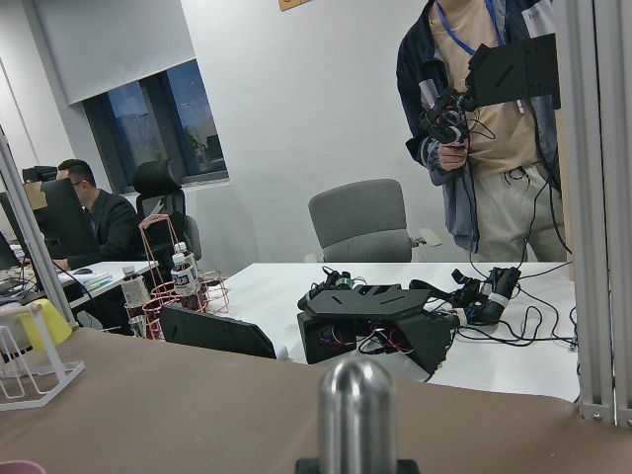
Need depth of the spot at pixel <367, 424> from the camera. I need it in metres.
0.123

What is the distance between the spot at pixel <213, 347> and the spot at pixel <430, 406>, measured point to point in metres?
0.514

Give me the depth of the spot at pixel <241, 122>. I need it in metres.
3.076

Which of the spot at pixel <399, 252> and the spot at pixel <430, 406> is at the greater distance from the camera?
spot at pixel <399, 252>

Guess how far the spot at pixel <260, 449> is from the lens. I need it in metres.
0.595

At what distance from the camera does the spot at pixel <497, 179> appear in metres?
1.451

